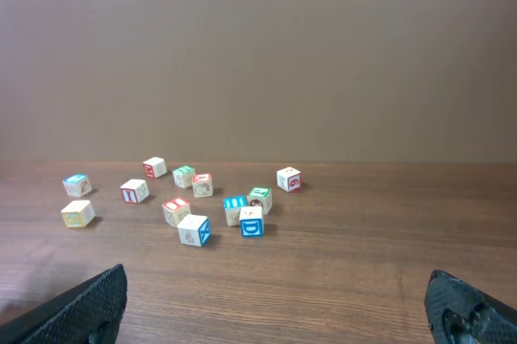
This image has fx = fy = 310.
The distance between the camera and the blue-faced cube located at (193, 227) comes out to sixteen inches.
From the lens, the red-faced cube located at (289, 175) is about twenty inches away.
Relative to the jaws, the side-to-side position of the blue-faced cube located at (193, 227) is four inches to the left.
To bring the tool in line with the red-faced cube located at (289, 175), nudge it right.
